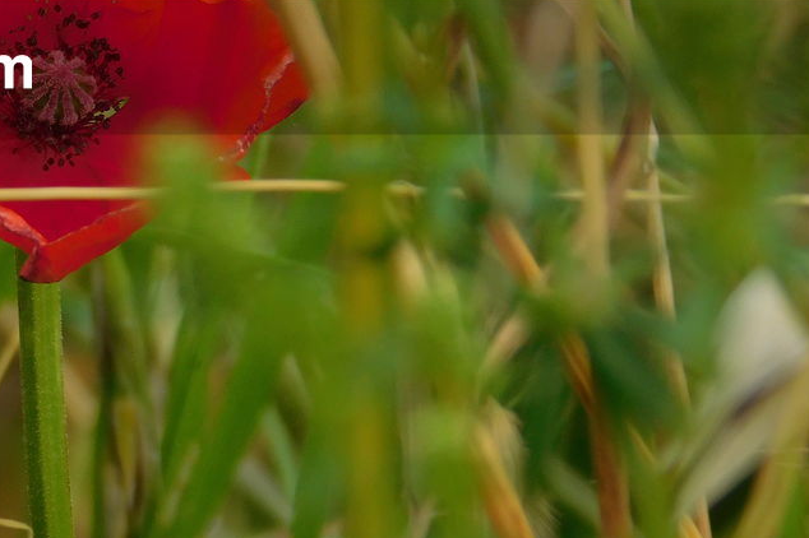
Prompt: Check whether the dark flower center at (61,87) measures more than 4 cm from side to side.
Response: nope

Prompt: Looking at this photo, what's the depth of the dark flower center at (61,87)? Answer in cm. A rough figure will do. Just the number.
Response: 27

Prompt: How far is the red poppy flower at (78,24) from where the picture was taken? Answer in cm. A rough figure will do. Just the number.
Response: 27

